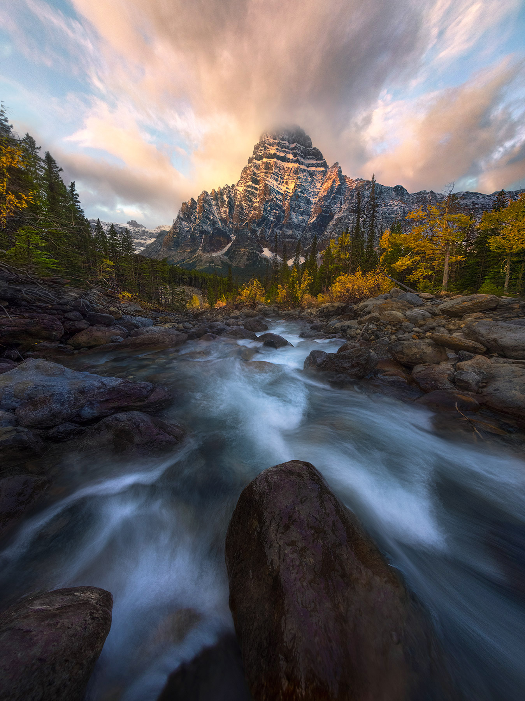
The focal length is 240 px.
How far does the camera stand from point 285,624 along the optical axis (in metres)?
1.95

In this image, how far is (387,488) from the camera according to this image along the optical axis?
4.40 m

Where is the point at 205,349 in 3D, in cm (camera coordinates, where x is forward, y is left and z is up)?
(1391, 336, 8)

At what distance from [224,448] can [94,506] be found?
248cm

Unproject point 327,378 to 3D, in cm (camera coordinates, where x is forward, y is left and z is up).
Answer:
(910, -250, -109)

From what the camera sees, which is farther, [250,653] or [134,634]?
[134,634]

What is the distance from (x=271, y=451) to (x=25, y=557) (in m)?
4.02

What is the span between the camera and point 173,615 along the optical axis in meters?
2.68

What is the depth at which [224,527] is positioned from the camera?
11.9 ft

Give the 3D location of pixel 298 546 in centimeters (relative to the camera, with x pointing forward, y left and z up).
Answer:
(236, -36, -196)

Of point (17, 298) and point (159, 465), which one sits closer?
point (159, 465)

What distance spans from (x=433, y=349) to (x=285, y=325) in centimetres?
2057

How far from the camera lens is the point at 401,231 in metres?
46.7

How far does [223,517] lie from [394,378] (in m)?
7.32

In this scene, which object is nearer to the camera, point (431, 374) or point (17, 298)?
point (431, 374)

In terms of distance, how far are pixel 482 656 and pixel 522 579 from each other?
1394 millimetres

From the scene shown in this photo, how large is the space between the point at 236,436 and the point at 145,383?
3.25 m

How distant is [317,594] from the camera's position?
82.4 inches

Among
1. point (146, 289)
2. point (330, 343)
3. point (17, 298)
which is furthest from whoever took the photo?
point (146, 289)

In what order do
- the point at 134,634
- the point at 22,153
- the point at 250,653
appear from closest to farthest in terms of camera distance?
the point at 250,653 → the point at 134,634 → the point at 22,153

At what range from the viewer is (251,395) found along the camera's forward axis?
820 cm

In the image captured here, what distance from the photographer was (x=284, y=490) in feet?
9.14

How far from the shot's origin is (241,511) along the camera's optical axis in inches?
117
